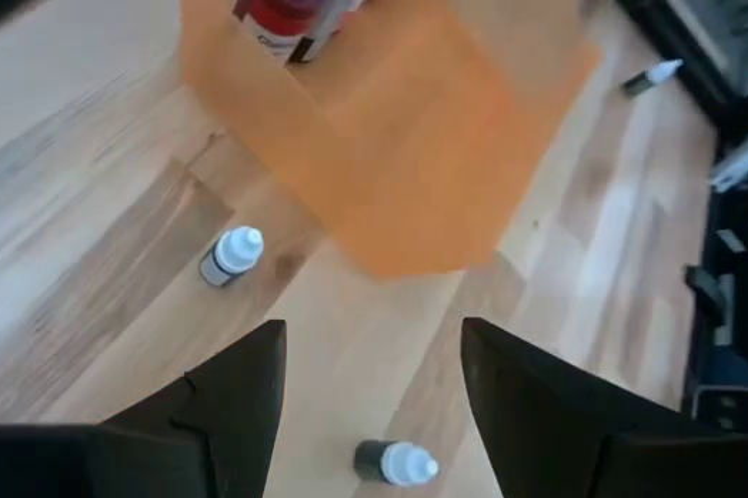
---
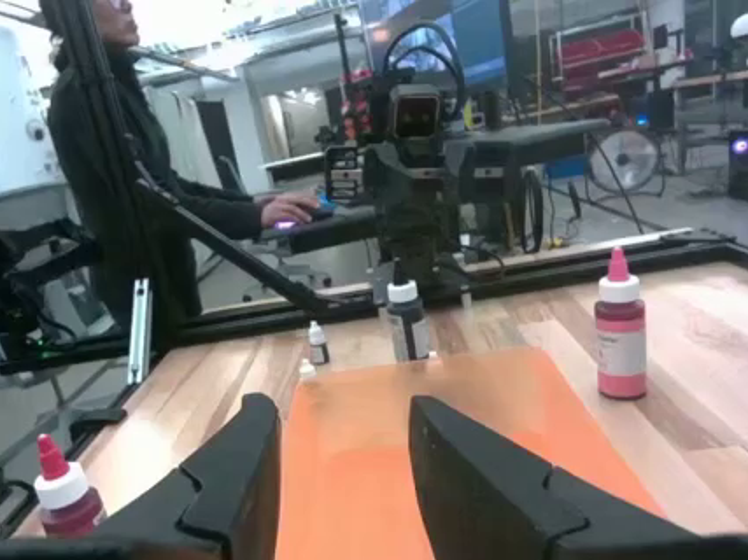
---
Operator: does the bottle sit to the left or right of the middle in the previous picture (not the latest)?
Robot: left
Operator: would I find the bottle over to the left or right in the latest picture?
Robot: right
